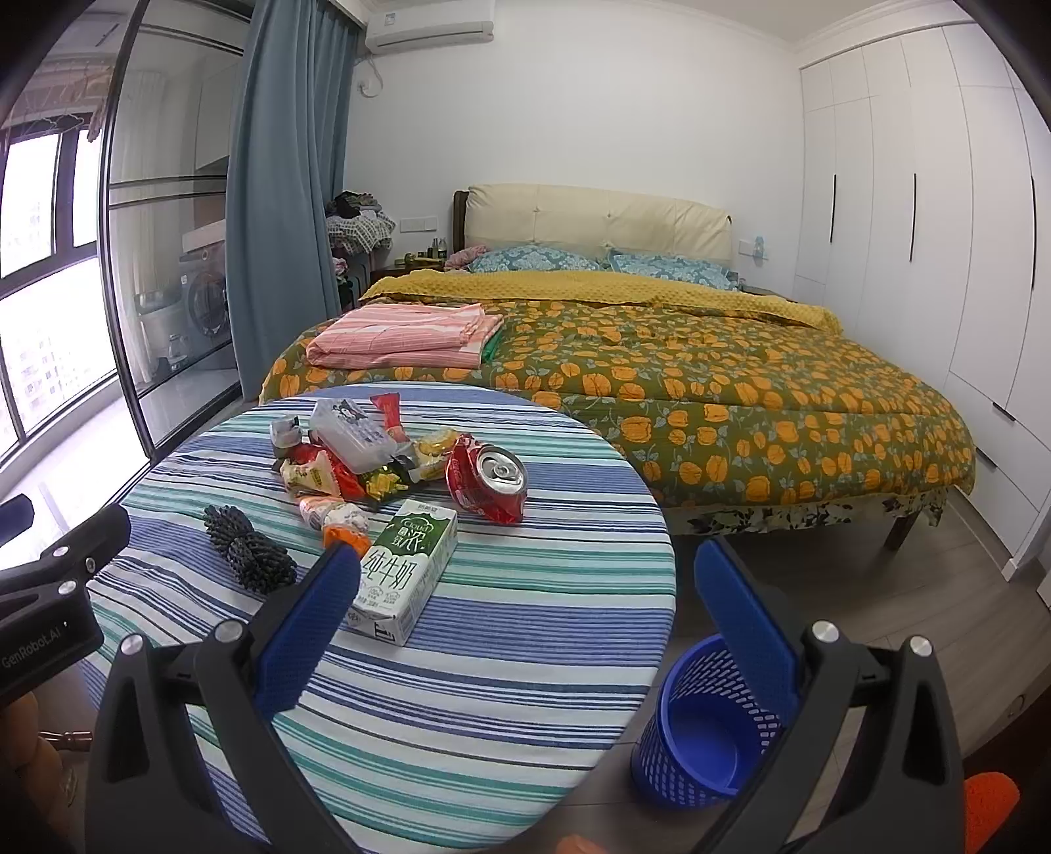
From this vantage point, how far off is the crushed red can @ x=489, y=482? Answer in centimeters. Close to 34.6 centimeters.
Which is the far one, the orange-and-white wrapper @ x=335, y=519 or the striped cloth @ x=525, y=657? It's the orange-and-white wrapper.
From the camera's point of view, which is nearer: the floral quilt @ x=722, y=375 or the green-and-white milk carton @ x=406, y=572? The green-and-white milk carton, I think.
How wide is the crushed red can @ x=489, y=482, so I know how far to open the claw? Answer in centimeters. Somewhere near 8.1 centimeters.
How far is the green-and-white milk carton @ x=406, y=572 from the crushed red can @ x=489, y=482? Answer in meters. Estimated: 0.111 meters.
